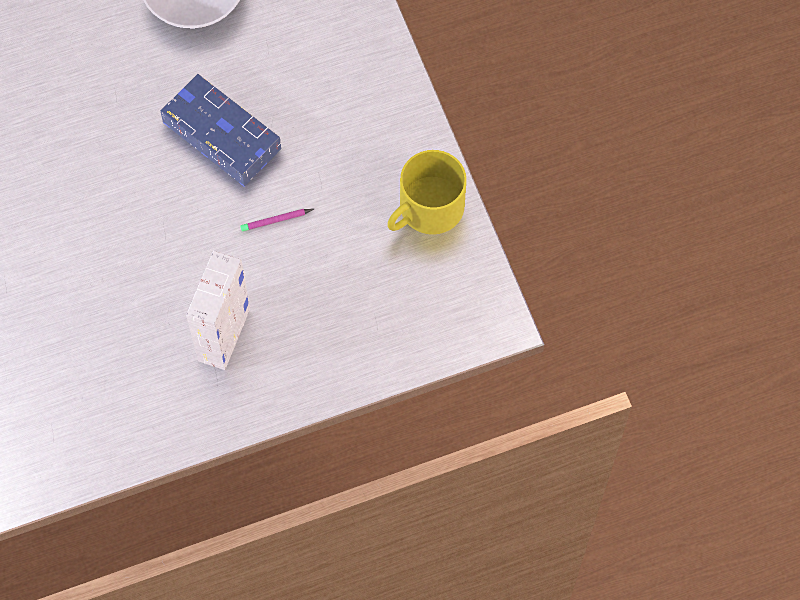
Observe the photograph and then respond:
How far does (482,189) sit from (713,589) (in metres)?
0.842

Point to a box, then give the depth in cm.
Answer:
[221,129], 276.7 cm

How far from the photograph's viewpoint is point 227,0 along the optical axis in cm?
288.0

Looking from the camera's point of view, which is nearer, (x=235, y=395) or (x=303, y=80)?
(x=235, y=395)

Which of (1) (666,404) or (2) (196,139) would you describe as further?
(1) (666,404)

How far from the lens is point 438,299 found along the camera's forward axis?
8.885ft

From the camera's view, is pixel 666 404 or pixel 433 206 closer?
pixel 433 206

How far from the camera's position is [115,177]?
2.780 metres

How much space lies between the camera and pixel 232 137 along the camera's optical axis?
276.2 centimetres

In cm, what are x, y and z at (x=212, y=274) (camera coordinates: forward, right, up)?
(254.1, -24.1, 3.3)

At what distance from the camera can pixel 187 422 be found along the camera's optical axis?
2639mm

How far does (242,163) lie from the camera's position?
2.747m

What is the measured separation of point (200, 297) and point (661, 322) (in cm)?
124.3

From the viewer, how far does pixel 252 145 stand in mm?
2758

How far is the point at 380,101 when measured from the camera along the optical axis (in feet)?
9.276

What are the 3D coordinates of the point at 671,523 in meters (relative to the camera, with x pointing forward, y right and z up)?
(3.395, 0.466, -0.383)

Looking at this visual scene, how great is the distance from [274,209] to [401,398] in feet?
1.072

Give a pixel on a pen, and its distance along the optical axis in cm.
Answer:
(274,219), 274.5 cm

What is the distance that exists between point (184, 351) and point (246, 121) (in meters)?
0.342
